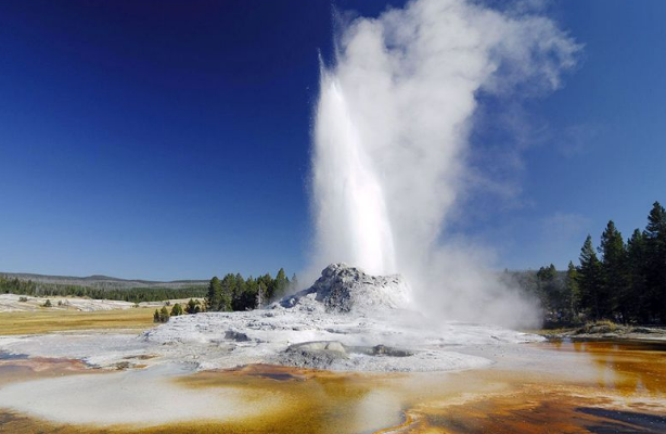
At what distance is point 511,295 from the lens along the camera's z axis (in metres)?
62.1

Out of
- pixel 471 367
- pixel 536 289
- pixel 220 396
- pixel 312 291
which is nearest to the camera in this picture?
pixel 220 396

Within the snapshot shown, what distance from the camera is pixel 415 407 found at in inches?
508

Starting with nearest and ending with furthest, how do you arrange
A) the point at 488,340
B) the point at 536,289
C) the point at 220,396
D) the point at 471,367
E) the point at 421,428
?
the point at 421,428 → the point at 220,396 → the point at 471,367 → the point at 488,340 → the point at 536,289

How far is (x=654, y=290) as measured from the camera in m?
42.9

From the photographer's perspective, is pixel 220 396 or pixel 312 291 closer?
pixel 220 396

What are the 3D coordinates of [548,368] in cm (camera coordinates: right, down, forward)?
(1140, 804, 2018)

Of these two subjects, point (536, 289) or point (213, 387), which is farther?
point (536, 289)

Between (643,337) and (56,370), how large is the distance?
4418 cm

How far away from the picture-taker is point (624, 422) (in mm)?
10850

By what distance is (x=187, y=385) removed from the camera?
642 inches

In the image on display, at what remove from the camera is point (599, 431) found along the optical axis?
33.5ft

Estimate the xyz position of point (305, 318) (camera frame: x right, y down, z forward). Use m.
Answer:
(-2.60, 9.54, 35.54)

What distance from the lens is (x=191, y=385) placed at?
1630 cm

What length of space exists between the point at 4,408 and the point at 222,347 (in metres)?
15.0

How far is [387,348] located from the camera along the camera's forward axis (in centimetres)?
2401

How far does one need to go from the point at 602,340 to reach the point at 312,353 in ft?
93.2

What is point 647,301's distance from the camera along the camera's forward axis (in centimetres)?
4394

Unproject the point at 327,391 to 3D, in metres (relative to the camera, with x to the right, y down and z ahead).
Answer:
(-0.25, 7.12, 15.49)

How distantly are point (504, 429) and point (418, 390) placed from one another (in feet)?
16.7

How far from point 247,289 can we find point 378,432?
216 ft

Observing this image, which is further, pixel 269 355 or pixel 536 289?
pixel 536 289

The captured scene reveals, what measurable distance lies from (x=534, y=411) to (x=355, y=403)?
5.84m
